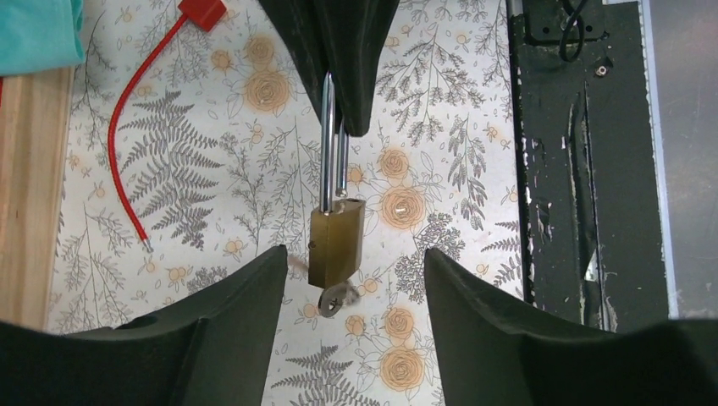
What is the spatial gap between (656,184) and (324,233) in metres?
0.355

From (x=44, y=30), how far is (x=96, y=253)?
7.67 inches

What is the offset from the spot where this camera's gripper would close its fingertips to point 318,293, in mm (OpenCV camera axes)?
(-37, 62, 186)

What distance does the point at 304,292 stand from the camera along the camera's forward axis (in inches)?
13.24

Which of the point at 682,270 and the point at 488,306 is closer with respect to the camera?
the point at 488,306

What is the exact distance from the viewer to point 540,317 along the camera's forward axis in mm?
79

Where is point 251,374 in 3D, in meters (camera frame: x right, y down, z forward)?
(-0.030, 0.046, 0.100)

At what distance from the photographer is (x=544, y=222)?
13.17 inches

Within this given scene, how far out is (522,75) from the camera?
1.127 ft

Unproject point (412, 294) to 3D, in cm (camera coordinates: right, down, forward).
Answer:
(4.8, 8.1, 33.4)

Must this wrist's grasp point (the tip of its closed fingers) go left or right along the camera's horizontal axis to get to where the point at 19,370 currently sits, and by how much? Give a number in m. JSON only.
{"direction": "left", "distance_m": 0.032}

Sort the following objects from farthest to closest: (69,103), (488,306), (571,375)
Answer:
(69,103)
(488,306)
(571,375)

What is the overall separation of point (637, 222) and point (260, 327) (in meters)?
0.359

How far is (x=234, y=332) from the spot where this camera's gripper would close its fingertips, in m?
0.070

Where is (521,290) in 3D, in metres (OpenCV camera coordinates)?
(0.146, 0.077, 0.331)

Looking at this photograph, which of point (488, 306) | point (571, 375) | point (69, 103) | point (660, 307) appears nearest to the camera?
point (571, 375)

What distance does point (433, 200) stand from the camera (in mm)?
339

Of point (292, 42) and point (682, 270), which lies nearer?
point (292, 42)

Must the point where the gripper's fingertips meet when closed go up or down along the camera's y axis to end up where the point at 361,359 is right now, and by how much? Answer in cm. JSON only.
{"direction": "down", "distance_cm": 12.1}

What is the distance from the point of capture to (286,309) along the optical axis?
0.335 metres

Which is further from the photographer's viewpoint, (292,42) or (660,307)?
(660,307)

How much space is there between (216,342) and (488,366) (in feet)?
0.184

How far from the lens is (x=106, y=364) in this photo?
4.7cm

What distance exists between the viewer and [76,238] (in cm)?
34.5

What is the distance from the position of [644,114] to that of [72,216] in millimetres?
551

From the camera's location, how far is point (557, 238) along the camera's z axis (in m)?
0.333

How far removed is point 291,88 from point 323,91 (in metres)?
0.255
